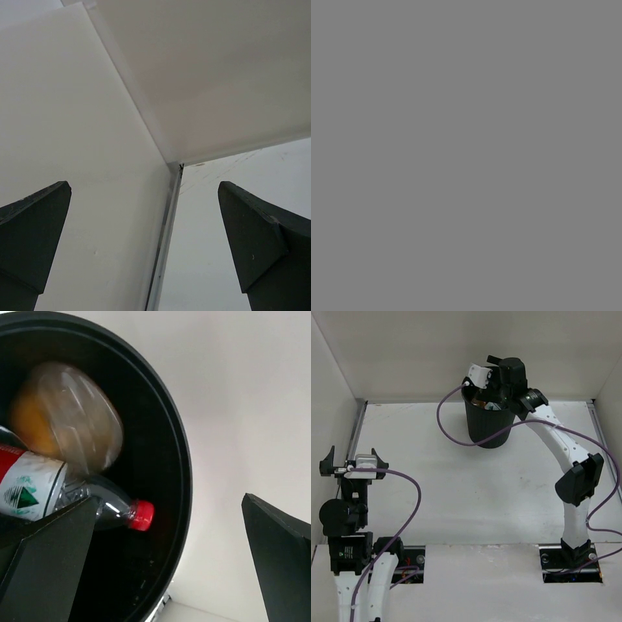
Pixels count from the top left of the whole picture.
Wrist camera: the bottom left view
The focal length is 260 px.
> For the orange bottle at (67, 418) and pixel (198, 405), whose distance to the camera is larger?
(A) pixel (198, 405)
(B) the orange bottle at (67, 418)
(A)
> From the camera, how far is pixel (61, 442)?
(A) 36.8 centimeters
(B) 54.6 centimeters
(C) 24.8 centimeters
(C)
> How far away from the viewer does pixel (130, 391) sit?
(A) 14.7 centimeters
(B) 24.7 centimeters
(B)
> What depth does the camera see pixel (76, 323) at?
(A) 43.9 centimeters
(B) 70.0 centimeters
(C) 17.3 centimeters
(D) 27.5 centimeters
(C)
